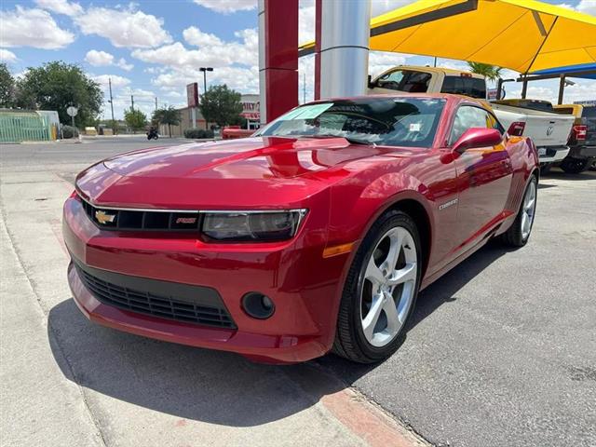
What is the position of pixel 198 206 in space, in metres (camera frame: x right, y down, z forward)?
(-0.41, -0.07, 1.79)

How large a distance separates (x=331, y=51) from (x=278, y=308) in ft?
21.9

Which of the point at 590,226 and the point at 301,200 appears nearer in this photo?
the point at 301,200

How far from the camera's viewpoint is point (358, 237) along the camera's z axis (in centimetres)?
189

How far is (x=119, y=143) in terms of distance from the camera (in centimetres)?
3017

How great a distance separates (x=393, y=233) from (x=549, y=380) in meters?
1.03

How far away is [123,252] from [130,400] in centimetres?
68

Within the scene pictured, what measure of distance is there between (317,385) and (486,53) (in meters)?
16.4

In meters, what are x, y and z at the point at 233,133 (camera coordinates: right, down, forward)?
(-0.79, -1.10, 5.30)

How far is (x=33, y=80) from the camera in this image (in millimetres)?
54188

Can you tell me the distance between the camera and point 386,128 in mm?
3018

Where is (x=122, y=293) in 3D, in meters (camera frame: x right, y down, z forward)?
(-0.82, 0.33, 2.03)

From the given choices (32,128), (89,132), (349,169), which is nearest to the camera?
(349,169)

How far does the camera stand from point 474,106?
3.67m

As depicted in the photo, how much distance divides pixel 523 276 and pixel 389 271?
1.95 m

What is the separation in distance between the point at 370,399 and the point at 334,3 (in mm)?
6915

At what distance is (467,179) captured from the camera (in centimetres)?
288

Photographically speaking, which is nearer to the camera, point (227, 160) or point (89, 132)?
point (227, 160)

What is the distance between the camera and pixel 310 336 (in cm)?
182

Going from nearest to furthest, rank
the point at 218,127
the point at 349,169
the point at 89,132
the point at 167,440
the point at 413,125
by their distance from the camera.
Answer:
the point at 167,440
the point at 349,169
the point at 413,125
the point at 218,127
the point at 89,132

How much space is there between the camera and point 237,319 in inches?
70.7

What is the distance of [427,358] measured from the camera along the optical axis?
232cm

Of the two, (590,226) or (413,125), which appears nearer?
(413,125)
